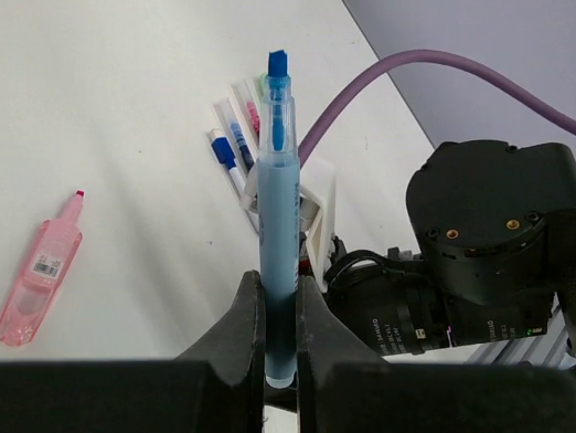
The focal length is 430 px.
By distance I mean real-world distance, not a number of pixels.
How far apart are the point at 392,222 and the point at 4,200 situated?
1.334 feet

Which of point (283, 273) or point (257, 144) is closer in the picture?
point (283, 273)

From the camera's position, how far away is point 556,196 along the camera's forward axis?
15.9 centimetres

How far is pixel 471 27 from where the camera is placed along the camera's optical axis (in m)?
0.72

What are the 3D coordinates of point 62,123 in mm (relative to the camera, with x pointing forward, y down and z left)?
(340, -73, 177)

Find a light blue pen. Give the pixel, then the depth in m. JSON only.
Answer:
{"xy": [278, 173], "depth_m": 0.106}

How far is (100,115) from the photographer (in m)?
0.36

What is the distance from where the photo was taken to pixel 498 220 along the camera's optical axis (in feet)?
0.53

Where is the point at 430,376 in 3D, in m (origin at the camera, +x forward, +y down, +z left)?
(0.034, 0.013, -0.011)

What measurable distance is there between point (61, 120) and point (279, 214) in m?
0.30

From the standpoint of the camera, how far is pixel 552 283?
194 millimetres

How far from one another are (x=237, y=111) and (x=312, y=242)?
0.28m

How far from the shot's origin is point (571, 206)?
155 millimetres

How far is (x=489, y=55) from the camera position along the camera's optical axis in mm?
708

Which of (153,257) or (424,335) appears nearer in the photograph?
(424,335)

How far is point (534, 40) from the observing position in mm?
660

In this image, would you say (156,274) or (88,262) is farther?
(156,274)

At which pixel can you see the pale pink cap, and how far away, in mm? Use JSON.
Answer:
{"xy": [38, 284], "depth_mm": 264}

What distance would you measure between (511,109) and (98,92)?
2.052 ft
